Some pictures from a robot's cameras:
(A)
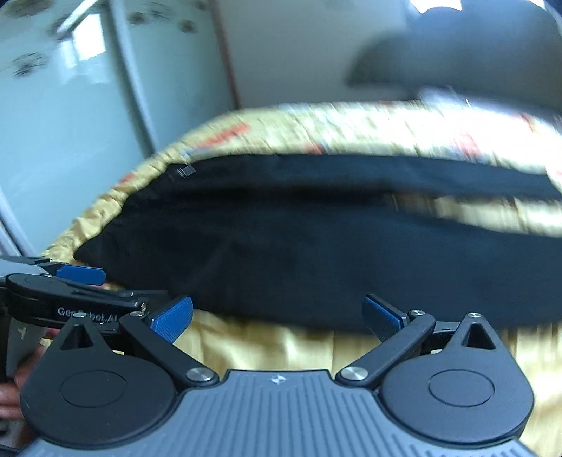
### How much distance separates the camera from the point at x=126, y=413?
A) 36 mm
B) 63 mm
A

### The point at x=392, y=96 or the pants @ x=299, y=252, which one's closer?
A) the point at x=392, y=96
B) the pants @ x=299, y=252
B

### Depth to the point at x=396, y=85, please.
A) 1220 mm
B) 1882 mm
A

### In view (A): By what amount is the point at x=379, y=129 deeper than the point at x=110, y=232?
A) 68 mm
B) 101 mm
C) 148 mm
C

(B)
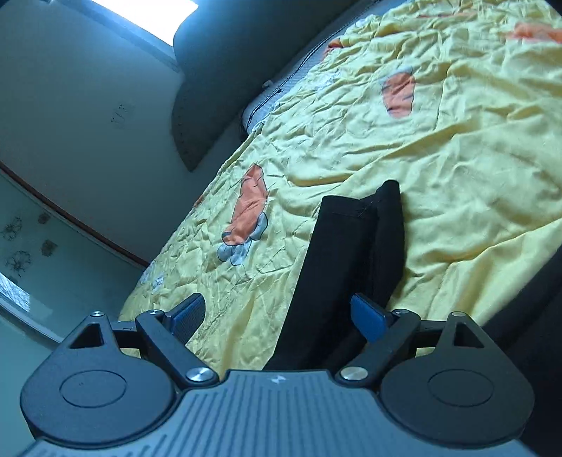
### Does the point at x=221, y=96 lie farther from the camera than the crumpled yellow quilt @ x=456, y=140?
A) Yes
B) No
A

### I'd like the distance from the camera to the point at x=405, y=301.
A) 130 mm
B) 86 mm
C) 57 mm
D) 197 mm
A

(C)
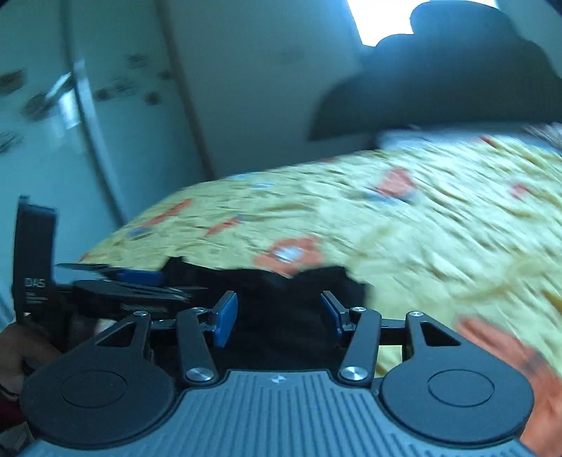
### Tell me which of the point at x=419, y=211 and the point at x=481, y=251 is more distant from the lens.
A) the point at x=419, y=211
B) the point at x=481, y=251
A

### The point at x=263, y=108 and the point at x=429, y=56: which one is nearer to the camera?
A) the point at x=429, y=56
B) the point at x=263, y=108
A

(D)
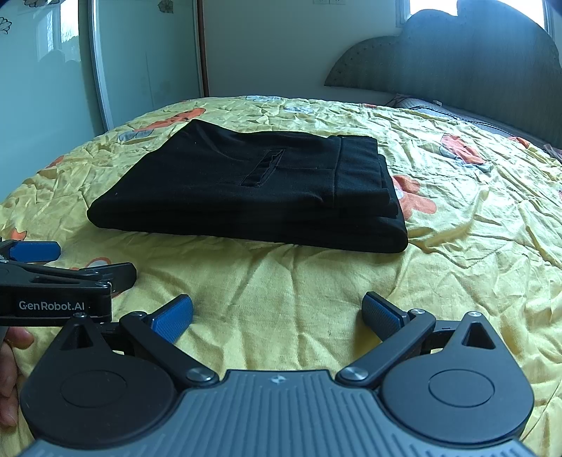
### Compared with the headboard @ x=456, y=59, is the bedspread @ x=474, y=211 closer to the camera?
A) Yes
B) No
A

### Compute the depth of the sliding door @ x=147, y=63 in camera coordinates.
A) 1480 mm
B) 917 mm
B

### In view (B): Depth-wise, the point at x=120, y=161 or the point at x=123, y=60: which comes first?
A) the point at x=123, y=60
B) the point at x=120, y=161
A

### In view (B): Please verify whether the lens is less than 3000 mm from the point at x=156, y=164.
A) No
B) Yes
B

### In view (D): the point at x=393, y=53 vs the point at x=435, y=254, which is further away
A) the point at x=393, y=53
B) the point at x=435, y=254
A

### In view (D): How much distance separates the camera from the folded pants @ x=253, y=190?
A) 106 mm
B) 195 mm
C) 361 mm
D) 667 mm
B

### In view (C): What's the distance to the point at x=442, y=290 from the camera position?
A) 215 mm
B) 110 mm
A

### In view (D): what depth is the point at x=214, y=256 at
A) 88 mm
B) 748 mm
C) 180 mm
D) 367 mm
C

